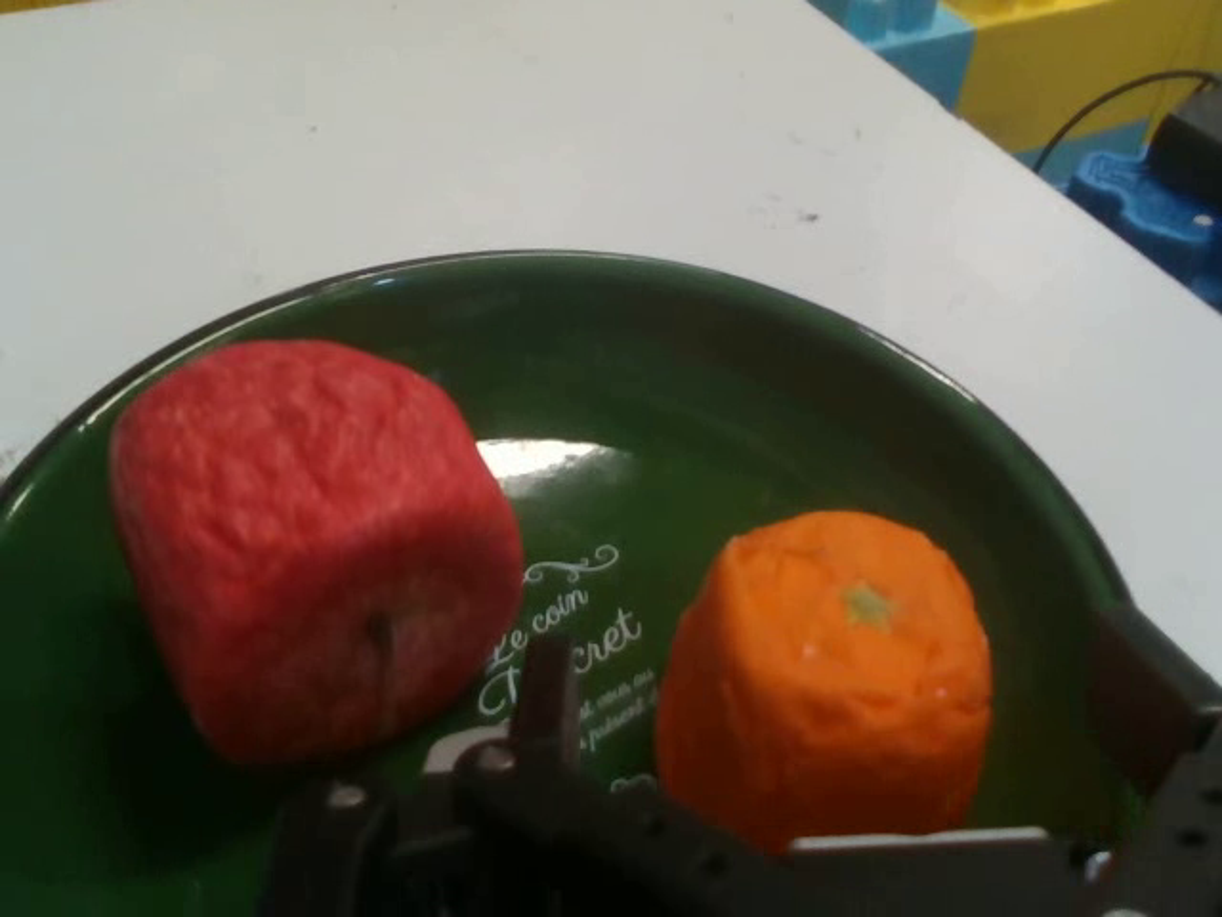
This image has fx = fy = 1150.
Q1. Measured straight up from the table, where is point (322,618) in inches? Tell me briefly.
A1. It's 2.0 inches up.

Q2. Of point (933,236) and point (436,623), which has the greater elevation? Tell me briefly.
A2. Point (436,623) is higher.

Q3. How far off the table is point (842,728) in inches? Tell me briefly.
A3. Its height is 2.0 inches.

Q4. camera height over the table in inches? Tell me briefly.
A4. It's 8.0 inches up.

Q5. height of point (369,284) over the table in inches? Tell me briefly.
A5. It's 1.4 inches up.

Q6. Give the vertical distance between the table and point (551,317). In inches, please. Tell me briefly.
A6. It's 1.0 inches up.

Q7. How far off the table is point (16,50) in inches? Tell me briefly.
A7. It's 0.0 inches up.

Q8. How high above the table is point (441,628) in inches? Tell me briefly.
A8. It's 1.2 inches up.

